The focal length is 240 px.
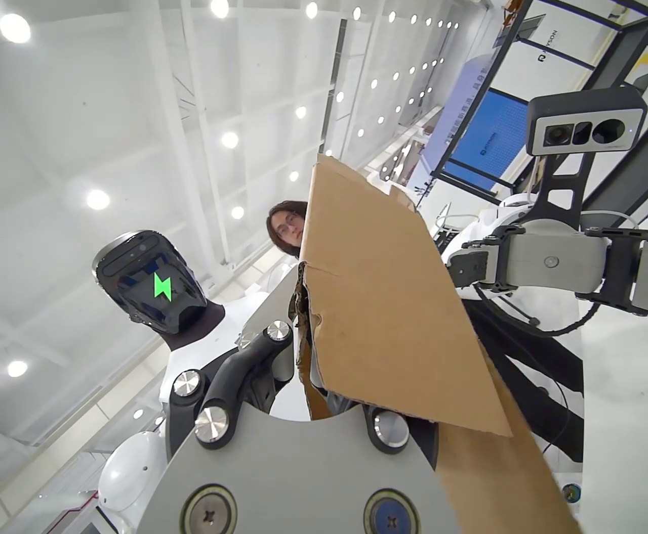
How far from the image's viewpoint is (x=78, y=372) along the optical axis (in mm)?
3934

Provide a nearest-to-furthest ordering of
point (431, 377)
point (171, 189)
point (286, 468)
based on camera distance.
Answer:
point (286, 468) < point (431, 377) < point (171, 189)

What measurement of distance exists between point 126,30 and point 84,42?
433 mm

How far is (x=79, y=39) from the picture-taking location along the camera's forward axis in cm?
216.6

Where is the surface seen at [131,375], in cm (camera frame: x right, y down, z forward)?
(-319.5, 209.1, 433.3)

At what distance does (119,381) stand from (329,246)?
5.817 m

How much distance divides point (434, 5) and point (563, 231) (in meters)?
8.017

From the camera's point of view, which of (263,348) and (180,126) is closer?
(263,348)

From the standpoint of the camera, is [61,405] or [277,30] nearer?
[277,30]

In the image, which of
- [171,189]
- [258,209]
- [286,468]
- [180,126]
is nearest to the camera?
[286,468]

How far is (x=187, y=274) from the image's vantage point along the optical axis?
0.522 metres

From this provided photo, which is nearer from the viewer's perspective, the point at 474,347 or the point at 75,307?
the point at 474,347

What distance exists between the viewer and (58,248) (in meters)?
3.048

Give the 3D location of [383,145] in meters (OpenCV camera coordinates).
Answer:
(2.183, -3.382, 7.006)

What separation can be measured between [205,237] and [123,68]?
257.4cm

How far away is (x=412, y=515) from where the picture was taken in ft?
0.150

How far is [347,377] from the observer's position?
0.062m

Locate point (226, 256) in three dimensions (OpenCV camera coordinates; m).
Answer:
(-1.704, -0.066, 5.013)

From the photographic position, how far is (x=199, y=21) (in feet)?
9.064

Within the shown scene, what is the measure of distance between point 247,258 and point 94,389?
141.40 inches

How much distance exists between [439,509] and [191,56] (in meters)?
4.096

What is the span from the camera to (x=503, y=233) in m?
0.165

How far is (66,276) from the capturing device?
10.743ft
